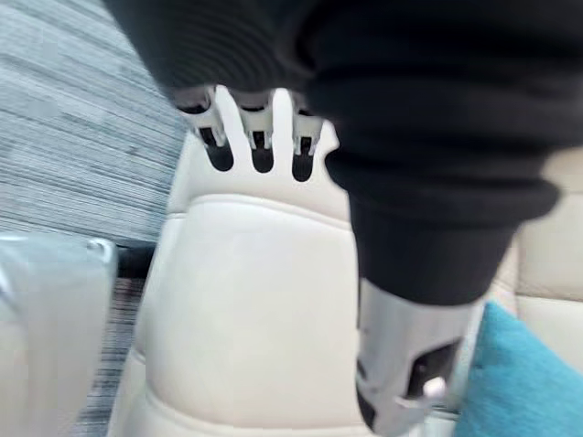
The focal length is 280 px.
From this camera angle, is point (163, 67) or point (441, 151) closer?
point (441, 151)

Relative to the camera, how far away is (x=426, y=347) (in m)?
0.06

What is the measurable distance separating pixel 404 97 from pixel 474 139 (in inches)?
0.51

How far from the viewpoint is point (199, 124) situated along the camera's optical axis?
0.13 m

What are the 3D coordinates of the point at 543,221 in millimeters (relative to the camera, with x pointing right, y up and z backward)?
(415, -5, -444)

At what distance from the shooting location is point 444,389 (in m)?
0.07

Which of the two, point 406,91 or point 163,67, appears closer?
point 406,91

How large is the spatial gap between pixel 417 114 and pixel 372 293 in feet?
0.12

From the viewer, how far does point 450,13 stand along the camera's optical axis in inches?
1.53

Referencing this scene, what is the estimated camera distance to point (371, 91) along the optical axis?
0.150ft

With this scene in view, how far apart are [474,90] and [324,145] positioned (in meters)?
0.20

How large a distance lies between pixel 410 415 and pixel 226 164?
0.504 feet

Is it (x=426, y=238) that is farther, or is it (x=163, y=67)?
(x=163, y=67)

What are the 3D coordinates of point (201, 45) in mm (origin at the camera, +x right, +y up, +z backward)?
(-20, 39, -65)

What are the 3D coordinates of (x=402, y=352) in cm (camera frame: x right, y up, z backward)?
(2.5, -3.0, -6.0)

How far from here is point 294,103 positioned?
0.313 feet

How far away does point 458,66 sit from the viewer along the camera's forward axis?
0.04 metres

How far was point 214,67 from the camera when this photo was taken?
0.07m

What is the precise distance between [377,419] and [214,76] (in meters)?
0.10

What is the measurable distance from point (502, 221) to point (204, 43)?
70 millimetres

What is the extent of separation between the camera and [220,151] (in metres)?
0.16
